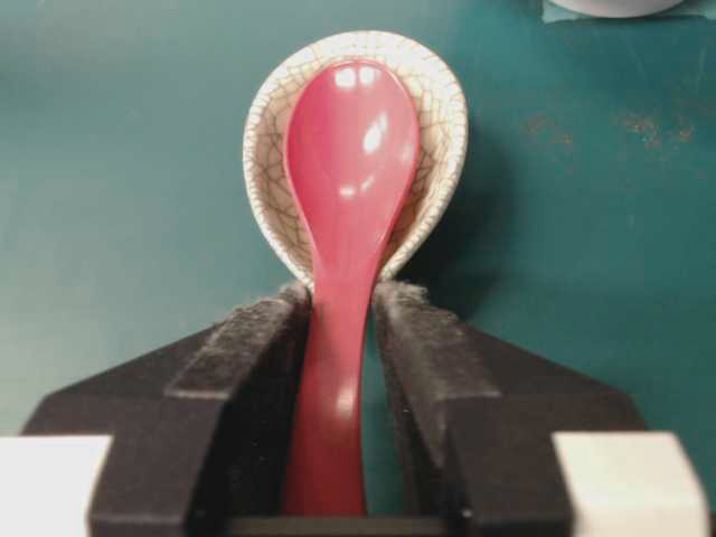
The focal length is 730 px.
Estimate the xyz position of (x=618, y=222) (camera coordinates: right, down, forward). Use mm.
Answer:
(77, -17, 210)

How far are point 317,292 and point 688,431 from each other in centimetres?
9.8

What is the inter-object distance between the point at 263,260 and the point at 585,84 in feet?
0.393

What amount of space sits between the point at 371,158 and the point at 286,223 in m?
0.030

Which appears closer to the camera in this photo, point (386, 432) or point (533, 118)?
point (386, 432)

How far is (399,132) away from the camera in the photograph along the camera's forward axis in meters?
0.206

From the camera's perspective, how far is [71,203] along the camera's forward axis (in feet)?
0.782

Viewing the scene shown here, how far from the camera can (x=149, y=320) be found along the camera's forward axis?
0.213 meters

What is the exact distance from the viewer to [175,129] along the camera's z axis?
0.250m

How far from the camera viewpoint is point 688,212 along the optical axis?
0.209 meters

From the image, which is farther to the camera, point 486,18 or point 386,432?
point 486,18

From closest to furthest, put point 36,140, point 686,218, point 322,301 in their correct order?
point 322,301 → point 686,218 → point 36,140

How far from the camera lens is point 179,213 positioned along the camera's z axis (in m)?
0.231

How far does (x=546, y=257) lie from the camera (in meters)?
0.207

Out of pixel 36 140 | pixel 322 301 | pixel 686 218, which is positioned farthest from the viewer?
pixel 36 140

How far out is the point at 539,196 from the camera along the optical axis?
0.218m

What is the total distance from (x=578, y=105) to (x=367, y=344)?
106 mm

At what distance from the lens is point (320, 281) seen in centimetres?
18.4

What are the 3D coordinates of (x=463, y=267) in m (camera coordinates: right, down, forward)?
(0.032, -0.003, 0.209)

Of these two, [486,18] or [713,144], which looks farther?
[486,18]

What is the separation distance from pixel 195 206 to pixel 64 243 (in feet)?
0.141

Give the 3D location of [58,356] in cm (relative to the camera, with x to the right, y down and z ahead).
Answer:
(-8.5, 2.2, 21.0)

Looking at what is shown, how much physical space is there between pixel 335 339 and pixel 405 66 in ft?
0.295
